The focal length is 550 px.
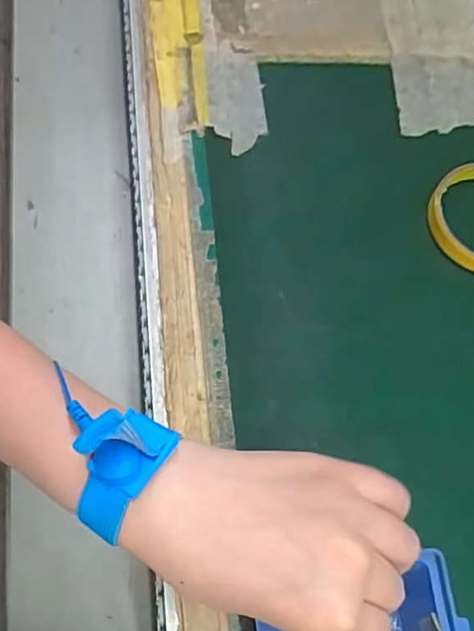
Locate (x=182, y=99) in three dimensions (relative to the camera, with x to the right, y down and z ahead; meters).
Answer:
(-0.043, -0.140, 0.442)

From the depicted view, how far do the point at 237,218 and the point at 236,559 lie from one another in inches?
10.27

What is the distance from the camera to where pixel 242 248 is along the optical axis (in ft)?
1.29

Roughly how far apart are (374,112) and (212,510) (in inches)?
13.86

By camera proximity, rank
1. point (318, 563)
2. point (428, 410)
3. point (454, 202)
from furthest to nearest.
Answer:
point (454, 202), point (428, 410), point (318, 563)

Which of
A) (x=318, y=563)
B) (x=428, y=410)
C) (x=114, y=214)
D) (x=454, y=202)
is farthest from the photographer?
(x=114, y=214)

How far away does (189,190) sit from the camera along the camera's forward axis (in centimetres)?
40.8

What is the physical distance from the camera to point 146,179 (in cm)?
41.7

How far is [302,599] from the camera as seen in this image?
0.18 meters

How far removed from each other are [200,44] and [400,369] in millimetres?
281

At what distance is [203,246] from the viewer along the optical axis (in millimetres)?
384

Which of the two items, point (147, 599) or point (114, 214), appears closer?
point (147, 599)

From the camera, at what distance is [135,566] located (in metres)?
0.37

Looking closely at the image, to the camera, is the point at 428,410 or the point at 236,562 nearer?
the point at 236,562

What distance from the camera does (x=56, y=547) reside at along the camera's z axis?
0.39 meters

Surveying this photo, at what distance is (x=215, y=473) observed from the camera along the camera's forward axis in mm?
206

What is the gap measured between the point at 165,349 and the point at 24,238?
0.779 feet

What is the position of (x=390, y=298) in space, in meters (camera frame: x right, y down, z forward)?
(0.097, -0.003, 0.391)

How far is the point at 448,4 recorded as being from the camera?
531 mm

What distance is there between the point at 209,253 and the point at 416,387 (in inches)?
6.13

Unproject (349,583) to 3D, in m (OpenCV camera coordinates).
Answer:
(0.040, 0.093, 0.178)

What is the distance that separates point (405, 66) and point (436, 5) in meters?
0.07

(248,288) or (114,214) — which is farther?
(114,214)
